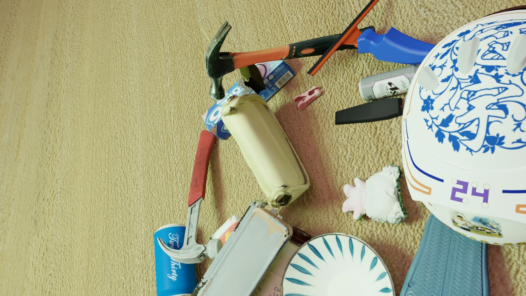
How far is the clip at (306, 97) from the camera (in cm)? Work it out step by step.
Edges: (297, 106), (322, 91)
Actual size across the view ≈ 5.9 cm
Size in the image = √((322 − 297)² + (106 − 91)²) = 29 px
Focal length ≈ 380 px
Distance from the camera = focal length × actual size ÷ size in the image = 380 × 5.9 ÷ 29 = 77.3 cm
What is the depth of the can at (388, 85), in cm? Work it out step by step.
Edges: (358, 83), (417, 68)
Actual size across the view ≈ 10.7 cm
Size in the image = √((417 − 358)² + (83 − 68)²) = 61 px
Distance from the camera = focal length × actual size ÷ size in the image = 380 × 10.7 ÷ 61 = 66.7 cm
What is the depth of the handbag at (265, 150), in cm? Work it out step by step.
Edges: (232, 95), (292, 202)
Actual size across the view ≈ 22.6 cm
Size in the image = √((292 − 232)² + (202 − 95)²) = 123 px
Distance from the camera = focal length × actual size ÷ size in the image = 380 × 22.6 ÷ 123 = 69.8 cm
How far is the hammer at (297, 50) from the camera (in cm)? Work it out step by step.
Edges: (209, 92), (339, 34)
Actual size across the view ≈ 26.2 cm
Size in the image = √((339 − 209)² + (92 − 34)²) = 142 px
Distance from the camera = focal length × actual size ÷ size in the image = 380 × 26.2 ÷ 142 = 70.1 cm
